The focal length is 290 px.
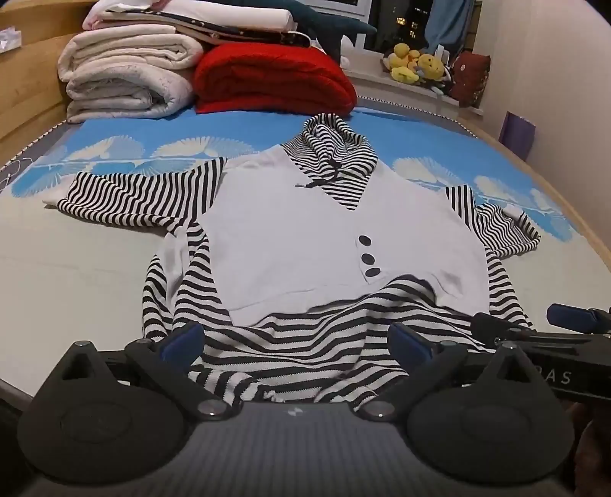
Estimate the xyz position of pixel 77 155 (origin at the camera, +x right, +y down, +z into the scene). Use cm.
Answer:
(-62.5, -28.6, 58.6)

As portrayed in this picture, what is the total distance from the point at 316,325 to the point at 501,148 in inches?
56.71

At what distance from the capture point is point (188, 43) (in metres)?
0.738

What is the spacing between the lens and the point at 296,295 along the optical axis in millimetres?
337

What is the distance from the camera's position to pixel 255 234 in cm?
40.9

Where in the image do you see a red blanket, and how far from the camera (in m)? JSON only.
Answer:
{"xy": [266, 77], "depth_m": 0.816}

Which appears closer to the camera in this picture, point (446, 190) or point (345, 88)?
point (446, 190)

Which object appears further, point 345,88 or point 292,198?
point 345,88

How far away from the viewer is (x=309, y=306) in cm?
32.6

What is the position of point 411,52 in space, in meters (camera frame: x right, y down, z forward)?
(0.687, -1.253, 1.310)

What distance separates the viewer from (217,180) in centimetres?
50.0

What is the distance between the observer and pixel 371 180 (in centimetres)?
60.0

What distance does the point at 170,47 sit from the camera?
735mm

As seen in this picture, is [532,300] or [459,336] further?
[532,300]

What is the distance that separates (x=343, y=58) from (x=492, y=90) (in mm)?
948

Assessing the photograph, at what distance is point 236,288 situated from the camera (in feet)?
1.079

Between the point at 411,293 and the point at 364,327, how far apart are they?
83mm

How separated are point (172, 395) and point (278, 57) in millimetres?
988
